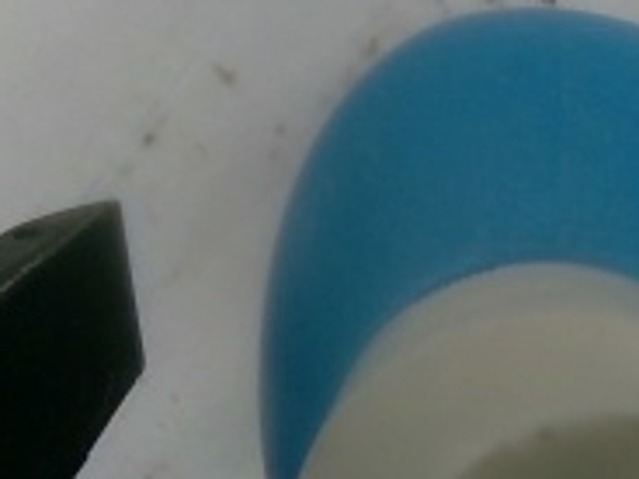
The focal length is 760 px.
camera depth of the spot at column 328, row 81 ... 22.5 cm
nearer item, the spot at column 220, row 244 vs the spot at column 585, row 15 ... the spot at column 585, row 15
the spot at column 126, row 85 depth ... 23.8 cm
